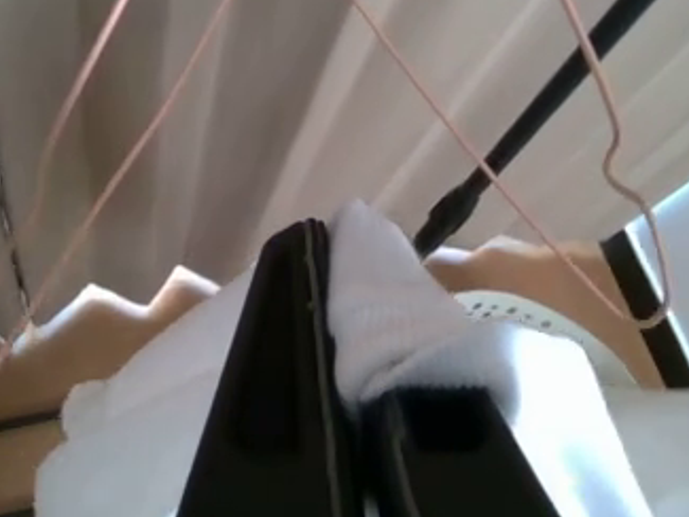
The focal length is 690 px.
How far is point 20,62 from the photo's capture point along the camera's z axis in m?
0.710

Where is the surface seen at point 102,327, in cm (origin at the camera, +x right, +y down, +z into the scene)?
(-48.6, 14.0, 136.0)

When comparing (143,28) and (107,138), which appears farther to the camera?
(107,138)

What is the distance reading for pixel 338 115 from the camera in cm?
109.4

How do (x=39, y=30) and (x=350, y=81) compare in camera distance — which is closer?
(x=39, y=30)

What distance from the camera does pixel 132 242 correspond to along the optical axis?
114.7 cm

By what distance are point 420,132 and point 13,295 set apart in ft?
2.371

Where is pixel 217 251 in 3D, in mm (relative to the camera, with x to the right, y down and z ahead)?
(-242, -13, 1309)

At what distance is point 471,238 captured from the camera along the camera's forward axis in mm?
1637

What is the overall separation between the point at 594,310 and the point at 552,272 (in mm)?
138

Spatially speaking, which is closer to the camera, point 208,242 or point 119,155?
point 119,155

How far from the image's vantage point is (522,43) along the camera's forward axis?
0.976 metres

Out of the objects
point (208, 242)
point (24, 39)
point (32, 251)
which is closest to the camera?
point (24, 39)

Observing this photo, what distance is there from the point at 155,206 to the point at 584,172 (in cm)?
86.2

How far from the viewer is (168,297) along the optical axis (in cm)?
142.9

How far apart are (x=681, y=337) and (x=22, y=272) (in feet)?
4.737

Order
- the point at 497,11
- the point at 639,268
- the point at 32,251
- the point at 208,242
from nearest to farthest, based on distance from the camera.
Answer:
the point at 497,11, the point at 32,251, the point at 208,242, the point at 639,268

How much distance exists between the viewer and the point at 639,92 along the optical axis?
118.1 cm

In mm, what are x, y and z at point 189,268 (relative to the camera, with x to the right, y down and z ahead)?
(-316, 20, 1399)

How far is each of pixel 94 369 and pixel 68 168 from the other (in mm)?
518

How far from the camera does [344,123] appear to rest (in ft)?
3.637

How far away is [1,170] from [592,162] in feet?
3.550

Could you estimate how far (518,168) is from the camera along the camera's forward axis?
131.9cm
